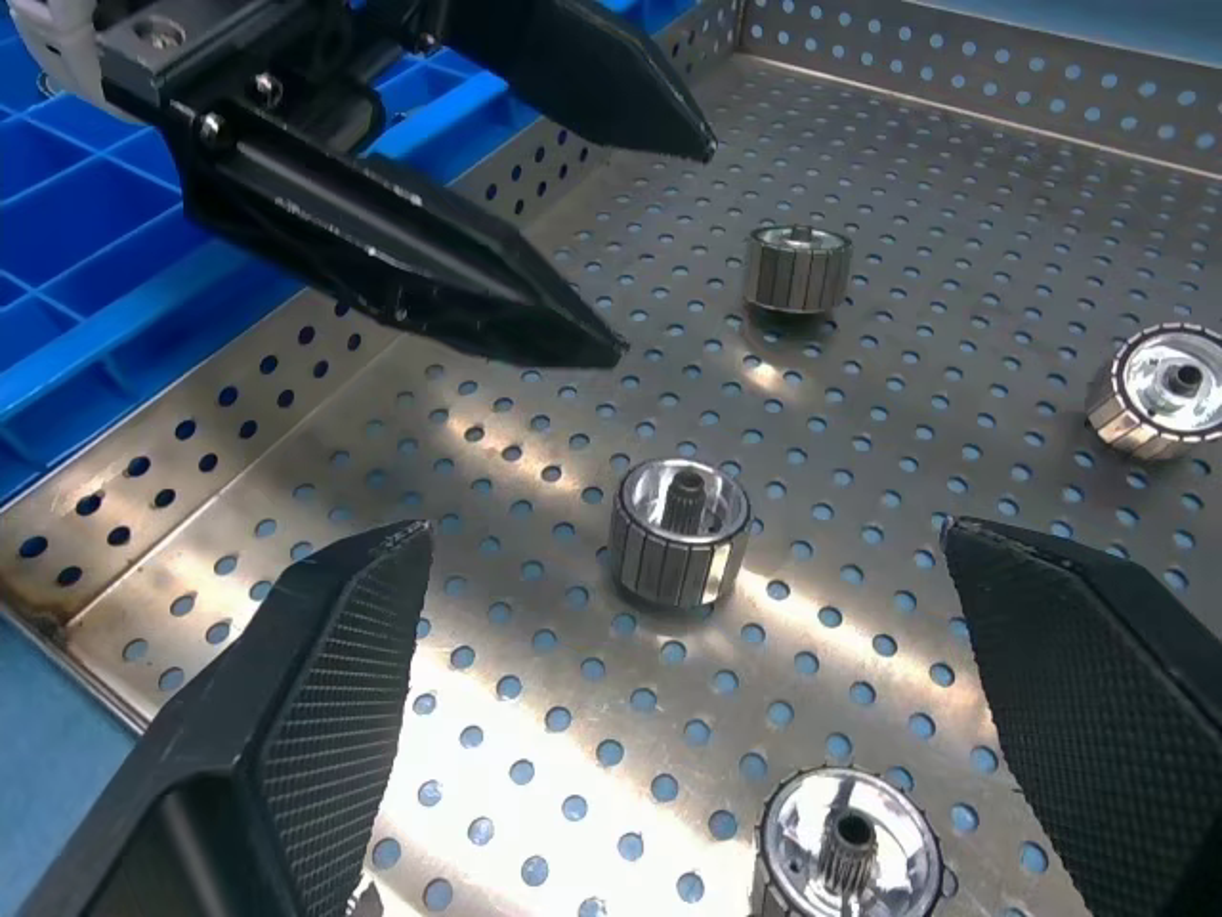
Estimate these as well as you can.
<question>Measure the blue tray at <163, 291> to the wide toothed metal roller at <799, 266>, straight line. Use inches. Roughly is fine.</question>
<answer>Roughly 8 inches in a straight line.</answer>
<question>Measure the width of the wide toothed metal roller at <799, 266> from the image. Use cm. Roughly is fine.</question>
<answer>Close to 4 centimeters.</answer>
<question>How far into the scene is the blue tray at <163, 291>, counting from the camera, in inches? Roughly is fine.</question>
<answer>Maybe 8 inches.</answer>
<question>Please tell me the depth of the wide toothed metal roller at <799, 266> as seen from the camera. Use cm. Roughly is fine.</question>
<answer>It's about 28 centimeters away.</answer>
